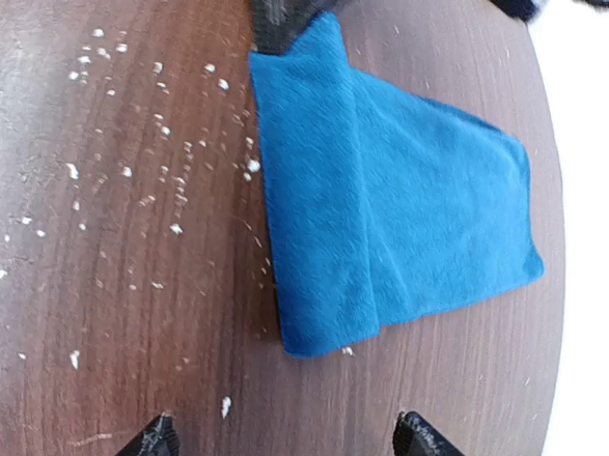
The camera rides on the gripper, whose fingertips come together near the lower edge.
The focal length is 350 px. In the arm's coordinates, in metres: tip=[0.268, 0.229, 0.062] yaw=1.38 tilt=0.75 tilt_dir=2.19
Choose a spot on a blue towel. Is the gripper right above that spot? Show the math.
Blue towel: at (397, 196)
Going straight down, the gripper lands at: (219, 390)
Error right in the image: about 0.097 m
Error up in the image: about 0.090 m
Image right, in the arm's axes = (cos(yaw), sin(yaw)) = (cos(1.38), sin(1.38)) = (0.190, 0.982)
Image up, in the arm's axes = (-sin(yaw), cos(yaw)) = (-0.982, 0.190)
Move = error right * image right + error up * image up = 0.097 * (0.190, 0.982) + 0.090 * (-0.982, 0.190) = (-0.070, 0.112) m
Target = tip + move = (0.268, 0.229) + (-0.070, 0.112) = (0.198, 0.341) m
Distance to move = sqrt((-0.070)^2 + 0.112^2) = 0.132 m
Lined up (within 0.02 m)? 0.132 >= 0.02, so no
